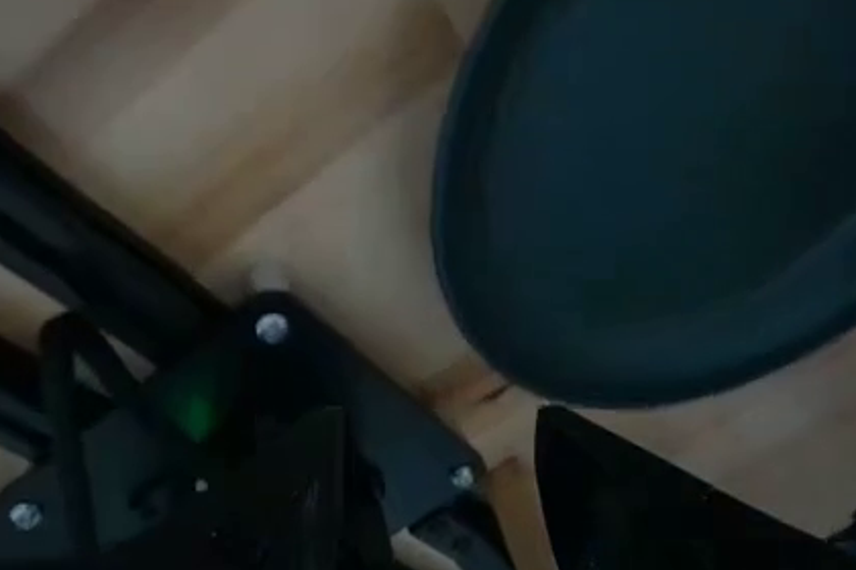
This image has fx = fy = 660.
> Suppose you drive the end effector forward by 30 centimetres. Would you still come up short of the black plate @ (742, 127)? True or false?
False.
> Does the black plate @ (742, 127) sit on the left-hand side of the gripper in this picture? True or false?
False.
